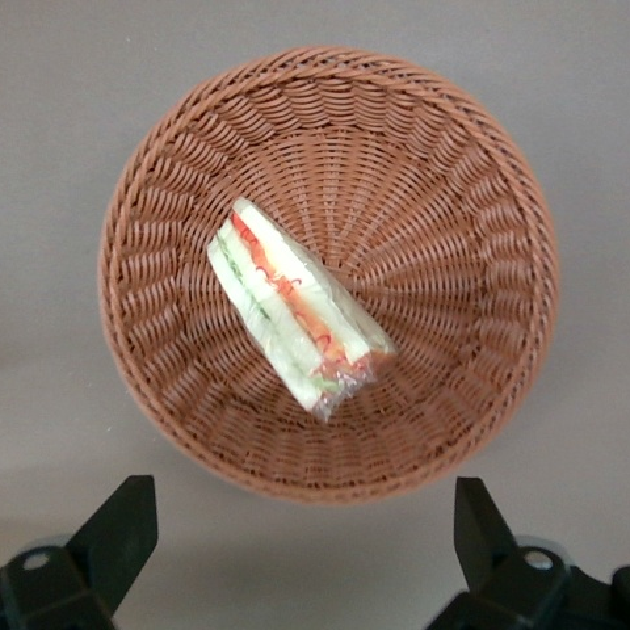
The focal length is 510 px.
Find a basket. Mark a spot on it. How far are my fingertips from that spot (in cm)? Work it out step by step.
Where the fingertips would meet: at (309, 485), depth ≈ 16.3 cm
Basket: at (475, 263), depth ≈ 36.2 cm
Forward = object depth - fingertip depth = 36.2 - 16.3 = 19.9 cm
Right of the fingertips ≈ 10.3 cm
Down from the fingertips ≈ -9.4 cm
Distance = √(forward² + right² + down²) = √(19.9² + 10.3² + (-9.4)²) = 24.3 cm
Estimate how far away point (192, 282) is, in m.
0.365
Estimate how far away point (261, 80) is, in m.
0.293
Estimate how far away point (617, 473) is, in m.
0.411
